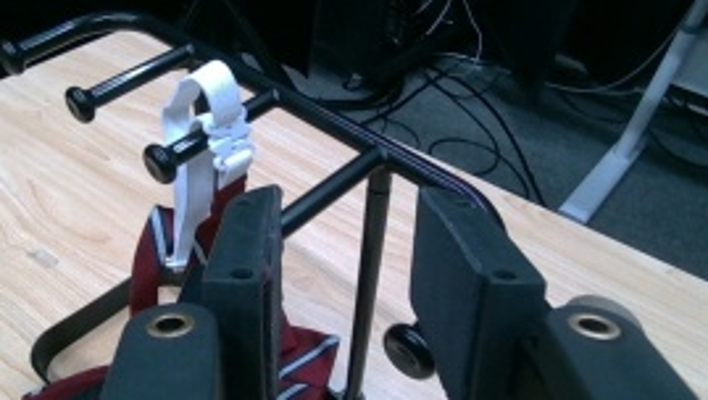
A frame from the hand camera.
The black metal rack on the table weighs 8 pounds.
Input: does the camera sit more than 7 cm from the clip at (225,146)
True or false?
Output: True
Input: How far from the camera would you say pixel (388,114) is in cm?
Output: Roughly 171.4 cm
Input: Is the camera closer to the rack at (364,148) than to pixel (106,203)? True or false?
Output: True
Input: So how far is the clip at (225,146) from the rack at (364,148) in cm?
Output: Roughly 4.3 cm
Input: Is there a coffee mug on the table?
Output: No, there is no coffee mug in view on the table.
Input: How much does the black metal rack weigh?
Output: 8 pounds
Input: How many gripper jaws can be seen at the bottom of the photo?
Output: Two gripper jaws can be seen.
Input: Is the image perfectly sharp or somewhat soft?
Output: The image is somewhat soft, with fine details a little blurred.
